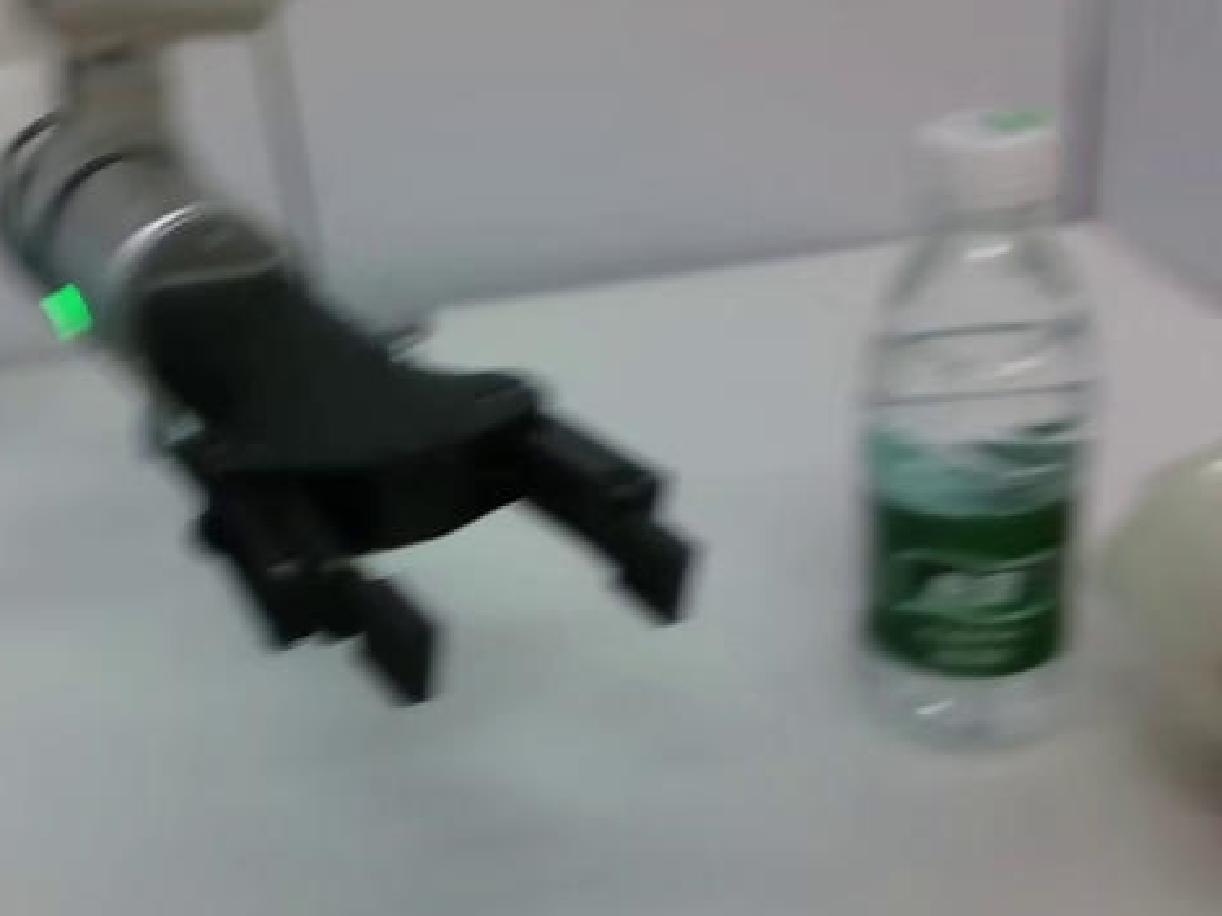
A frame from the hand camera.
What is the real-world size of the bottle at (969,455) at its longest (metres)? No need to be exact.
Maybe 0.17 m.

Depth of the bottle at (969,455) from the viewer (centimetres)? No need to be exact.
Estimated at 41 cm.

